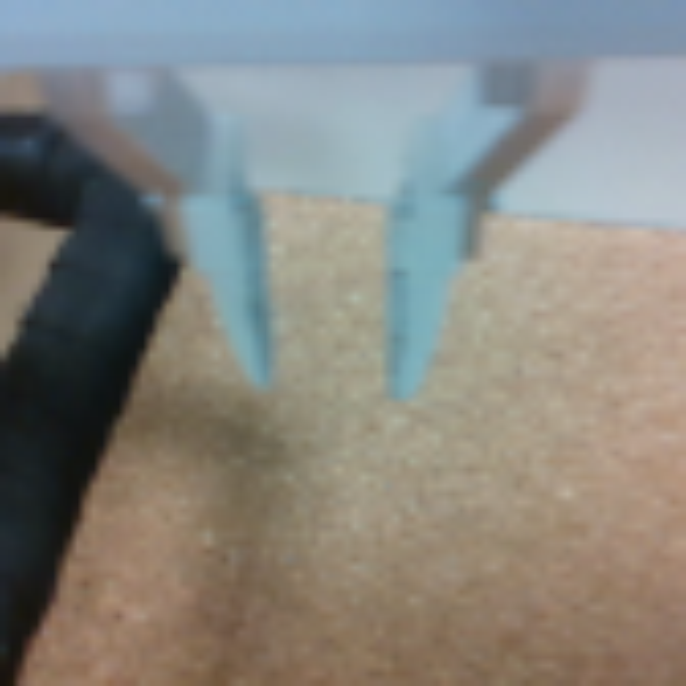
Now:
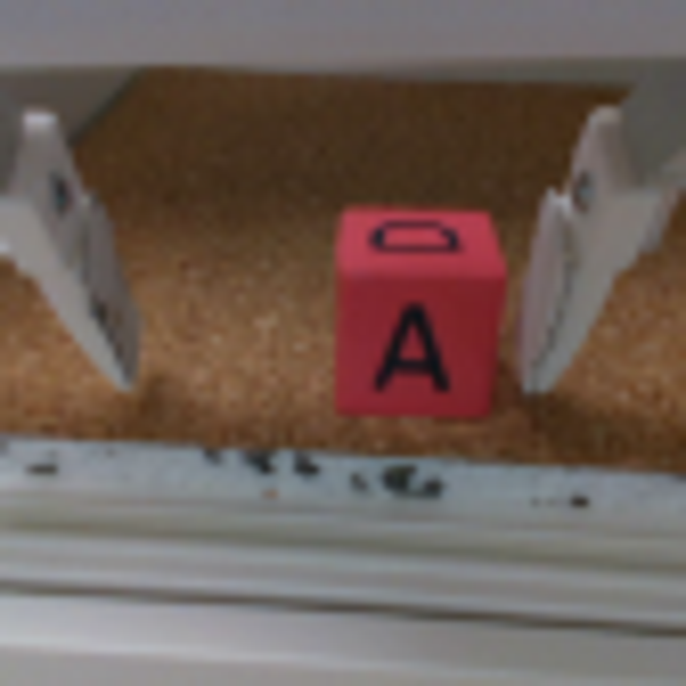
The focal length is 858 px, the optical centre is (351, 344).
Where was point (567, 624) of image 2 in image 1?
out of view
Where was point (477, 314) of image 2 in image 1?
out of view
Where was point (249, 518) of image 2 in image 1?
out of view
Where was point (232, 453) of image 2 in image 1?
out of view
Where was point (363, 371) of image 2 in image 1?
out of view
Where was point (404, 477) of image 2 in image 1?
out of view
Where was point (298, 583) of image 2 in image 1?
out of view
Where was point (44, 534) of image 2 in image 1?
out of view
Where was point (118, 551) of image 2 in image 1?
out of view
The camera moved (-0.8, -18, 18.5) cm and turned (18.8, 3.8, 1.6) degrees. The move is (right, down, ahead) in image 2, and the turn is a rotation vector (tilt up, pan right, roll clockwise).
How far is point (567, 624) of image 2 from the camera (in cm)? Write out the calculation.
Same point in image 1: out of view, so can't triangulate
Estimated depth: about 16.1 cm
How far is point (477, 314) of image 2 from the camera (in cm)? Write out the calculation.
Same point in image 1: out of view, so can't triangulate
Estimated depth: about 17.9 cm
